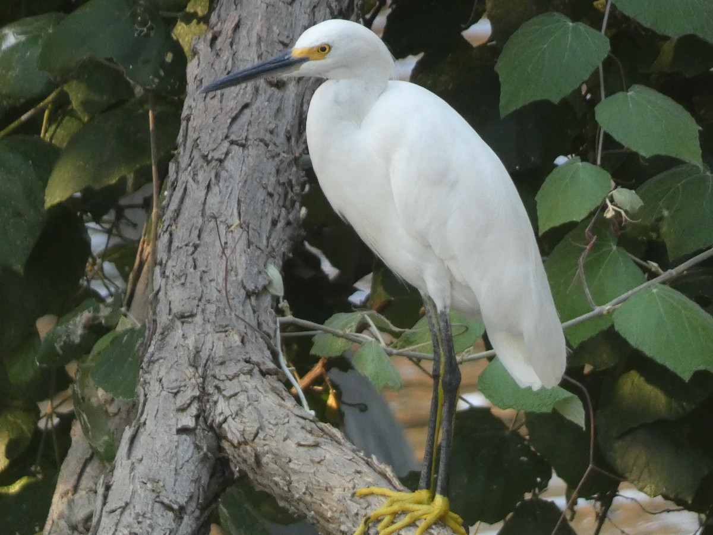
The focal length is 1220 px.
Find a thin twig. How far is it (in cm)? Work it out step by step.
Pixel: (154, 178)
Edges: (152, 92), (152, 271)
Size in the image = 271 - 92 = 179 px
Physical size ≈ 13.9 cm
Depth = focal length × physical size / size in the image = 1220 × 13.9 / 179 = 94.7 cm
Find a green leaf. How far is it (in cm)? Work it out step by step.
Pixel: (110, 149)
Edges: (45, 193), (176, 109)
Size in the image = √((176 - 45)² + (193 - 109)²) = 156 px
Physical size ≈ 12.1 cm
Depth = focal length × physical size / size in the image = 1220 × 12.1 / 156 = 94.6 cm
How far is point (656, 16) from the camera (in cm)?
85.1
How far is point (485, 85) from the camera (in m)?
1.01
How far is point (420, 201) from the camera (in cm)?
83.6
